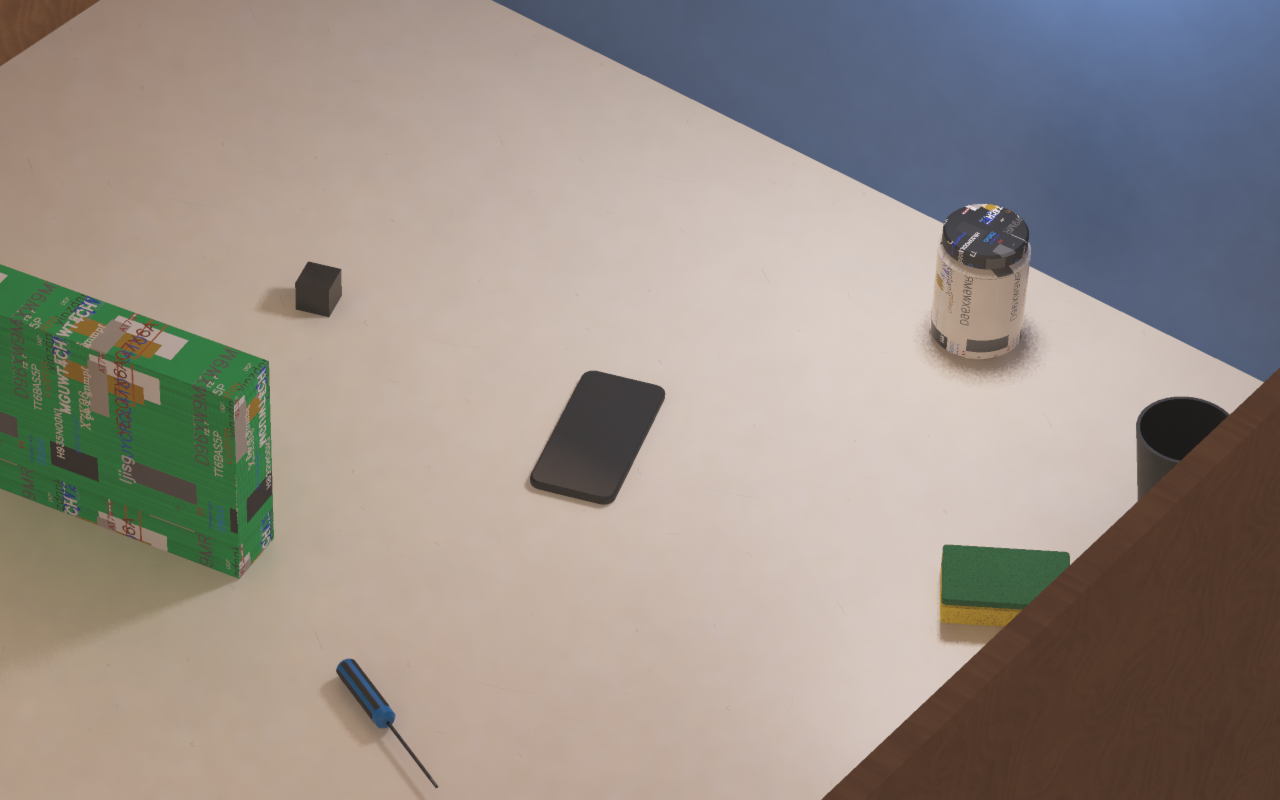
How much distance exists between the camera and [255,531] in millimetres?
3719

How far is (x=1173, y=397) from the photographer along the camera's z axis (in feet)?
12.33

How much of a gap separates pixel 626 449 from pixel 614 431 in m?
0.02

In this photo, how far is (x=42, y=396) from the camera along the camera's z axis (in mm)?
3700

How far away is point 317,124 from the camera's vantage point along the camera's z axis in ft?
13.66

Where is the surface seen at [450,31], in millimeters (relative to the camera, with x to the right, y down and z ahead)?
(-171, -332, 4272)

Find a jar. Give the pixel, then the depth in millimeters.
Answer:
[980,282], 3888 millimeters

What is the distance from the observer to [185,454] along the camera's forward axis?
3662mm

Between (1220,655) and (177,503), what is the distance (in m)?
0.91

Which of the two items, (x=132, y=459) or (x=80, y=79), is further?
(x=80, y=79)

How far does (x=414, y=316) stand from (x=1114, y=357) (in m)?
0.59

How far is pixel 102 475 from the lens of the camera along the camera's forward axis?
146.59 inches

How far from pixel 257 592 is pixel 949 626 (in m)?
0.54

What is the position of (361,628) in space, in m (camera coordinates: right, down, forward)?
(-0.217, 0.178, 3.685)

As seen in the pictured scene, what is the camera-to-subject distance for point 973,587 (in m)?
3.70

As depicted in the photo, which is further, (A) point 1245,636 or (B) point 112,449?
(B) point 112,449

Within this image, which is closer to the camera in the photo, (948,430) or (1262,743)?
(1262,743)

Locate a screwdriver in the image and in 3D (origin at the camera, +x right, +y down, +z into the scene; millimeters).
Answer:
(372,702), at (-203, 230, 3599)

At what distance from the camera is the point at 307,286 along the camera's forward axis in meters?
3.95
